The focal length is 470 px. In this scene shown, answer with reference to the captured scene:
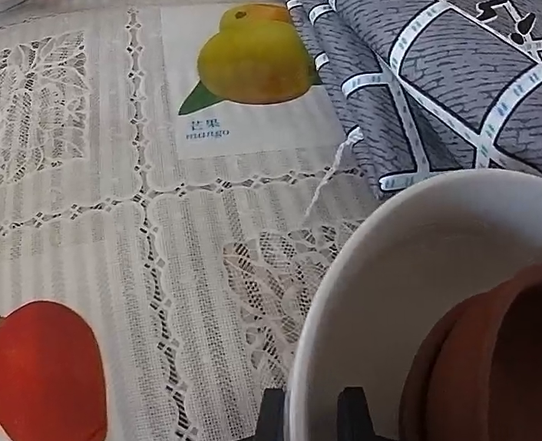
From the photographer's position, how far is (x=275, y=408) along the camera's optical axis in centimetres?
9.7

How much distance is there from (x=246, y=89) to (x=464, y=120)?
96mm

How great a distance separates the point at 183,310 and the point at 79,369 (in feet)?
0.13

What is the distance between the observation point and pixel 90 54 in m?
0.20

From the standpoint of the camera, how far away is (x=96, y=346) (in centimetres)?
13.7

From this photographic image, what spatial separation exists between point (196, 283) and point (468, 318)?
0.09m

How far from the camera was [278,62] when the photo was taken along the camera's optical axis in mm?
205

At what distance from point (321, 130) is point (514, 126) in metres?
0.09

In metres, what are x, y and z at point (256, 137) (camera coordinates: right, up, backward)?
(-0.006, 0.033, -0.184)

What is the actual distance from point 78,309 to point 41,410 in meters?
0.04

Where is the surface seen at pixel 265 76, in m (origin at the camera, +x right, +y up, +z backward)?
(-0.003, 0.063, -0.201)

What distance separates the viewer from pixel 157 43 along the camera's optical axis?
0.675 feet

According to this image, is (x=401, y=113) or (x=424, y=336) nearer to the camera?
(x=424, y=336)

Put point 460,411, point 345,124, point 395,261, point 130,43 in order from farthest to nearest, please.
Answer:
1. point 130,43
2. point 345,124
3. point 395,261
4. point 460,411

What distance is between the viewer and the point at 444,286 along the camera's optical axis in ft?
0.40

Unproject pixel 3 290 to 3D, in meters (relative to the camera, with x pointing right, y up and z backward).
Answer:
(-0.092, -0.021, -0.143)

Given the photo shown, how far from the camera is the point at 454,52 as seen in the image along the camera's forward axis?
0.14 m

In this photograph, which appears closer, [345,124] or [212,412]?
[212,412]

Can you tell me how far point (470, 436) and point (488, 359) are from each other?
0.02 meters

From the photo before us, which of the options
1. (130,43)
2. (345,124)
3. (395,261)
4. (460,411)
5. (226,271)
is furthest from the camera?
(130,43)

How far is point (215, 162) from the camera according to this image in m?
0.18

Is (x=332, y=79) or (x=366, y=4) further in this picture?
(x=332, y=79)

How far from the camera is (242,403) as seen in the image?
0.13m
